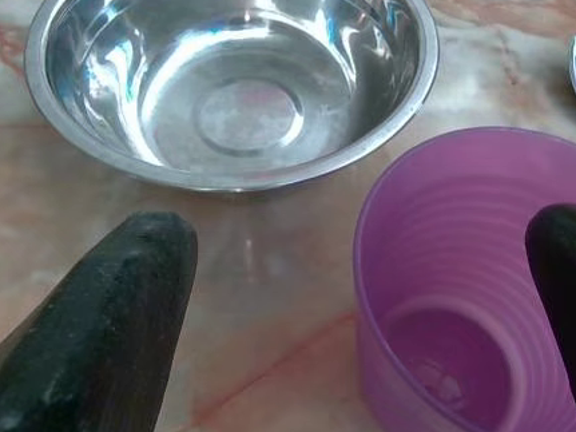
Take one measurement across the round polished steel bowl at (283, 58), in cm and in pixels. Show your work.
Actual size: about 14.5 cm
Opposite edges: (26, 58), (437, 58)
Apparent size = 437 - 26 = 411 px
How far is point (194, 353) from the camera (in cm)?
18.0
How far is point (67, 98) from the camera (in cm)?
18.7
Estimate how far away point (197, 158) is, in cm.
21.9
